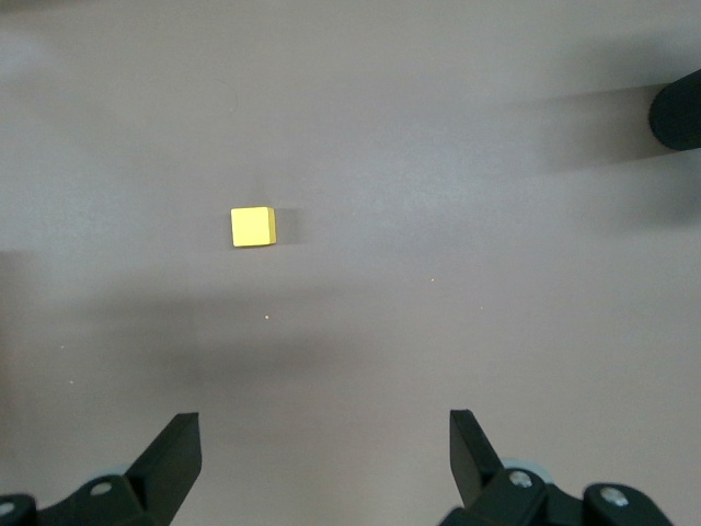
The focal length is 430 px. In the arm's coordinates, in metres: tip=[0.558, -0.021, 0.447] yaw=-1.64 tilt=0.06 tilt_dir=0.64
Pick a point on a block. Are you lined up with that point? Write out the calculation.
Block: at (252, 224)
Where the gripper would land: (356, 285)
Error right in the image ~ -0.134 m
Error up in the image ~ 0.088 m
Image right, in the arm's axes = (cos(yaw), sin(yaw)) = (cos(-1.64), sin(-1.64)) = (-0.069, -0.998)
Image up, in the arm's axes = (-sin(yaw), cos(yaw)) = (0.998, -0.069)
Move = error right * image right + error up * image up = -0.134 * (-0.069, -0.998) + 0.088 * (0.998, -0.069) = (0.097, 0.128) m
Target = tip + move = (0.558, -0.021) + (0.097, 0.128) = (0.655, 0.107) m
Length of the move = sqrt(0.097**2 + 0.128**2) = 0.161 m
Lined up (within 0.02 m)? 0.161 >= 0.02, so no
